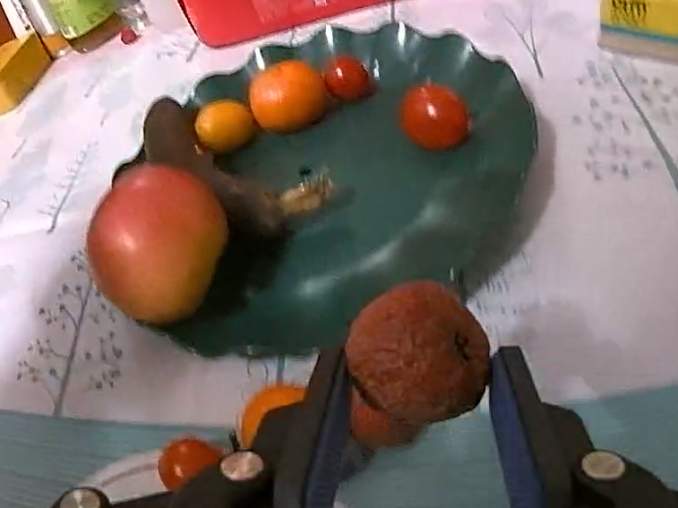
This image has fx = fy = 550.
Prompt: If the photo were mistakenly rotated 180 degrees and then flipped top-to-bottom, which side of centre would the small yellow citrus at (226,124) be on, left or right?
Response: Right

Prompt: Which half of the frame is the better place to drop a tool that must not touch the red apple at (158,244), right or left?
Response: Right

Prompt: Suppose the small yellow citrus at (226,124) is pushed on its left side, camera view. Does it slide toward the small wrinkled brown-red fruit at (418,351)?
Response: Yes

Prompt: If the camera image were flipped horizontally, on which side of the small wrinkled brown-red fruit at (418,351) would the red apple at (158,244) appear, left or right?
Response: Right

Prompt: In pixel coordinates with the origin at the top-left and y increasing downward, which has the larger y value: the small wrinkled brown-red fruit at (418,351) or the small yellow citrus at (226,124)?
Response: The small wrinkled brown-red fruit

